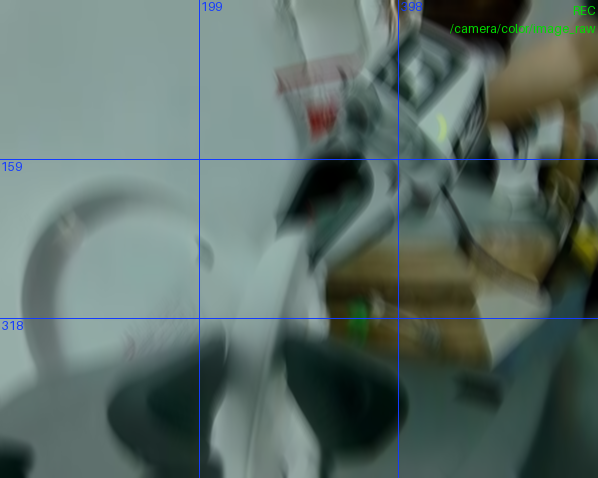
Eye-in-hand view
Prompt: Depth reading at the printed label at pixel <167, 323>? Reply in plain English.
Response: The distance between the camera and the printed label at pixel <167, 323> comes out to 244 millimetres.

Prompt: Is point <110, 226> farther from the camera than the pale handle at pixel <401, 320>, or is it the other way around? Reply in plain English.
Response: Of point <110, 226> and the pale handle at pixel <401, 320>, the one sitting further away is the pale handle at pixel <401, 320>.

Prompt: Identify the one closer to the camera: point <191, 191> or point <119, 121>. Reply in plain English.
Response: Between point <191, 191> and point <119, 121>, the lens is nearest to point <119, 121>.

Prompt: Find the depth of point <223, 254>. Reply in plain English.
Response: The distance between the lens and point <223, 254> is 364 millimetres.

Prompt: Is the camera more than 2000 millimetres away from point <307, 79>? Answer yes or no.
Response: No

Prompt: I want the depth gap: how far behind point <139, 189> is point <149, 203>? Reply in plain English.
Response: The extra depth of point <149, 203> over point <139, 189> is 32 millimetres.

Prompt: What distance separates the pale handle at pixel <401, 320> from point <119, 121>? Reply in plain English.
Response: The 3D distance between the pale handle at pixel <401, 320> and point <119, 121> comes to 1218 millimetres.

